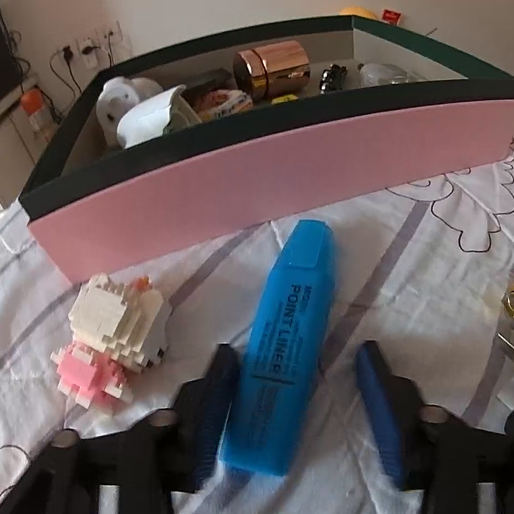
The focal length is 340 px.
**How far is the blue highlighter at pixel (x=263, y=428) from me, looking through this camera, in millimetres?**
92 millimetres or so.

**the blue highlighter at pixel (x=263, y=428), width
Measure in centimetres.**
It measures about 2.4 centimetres.

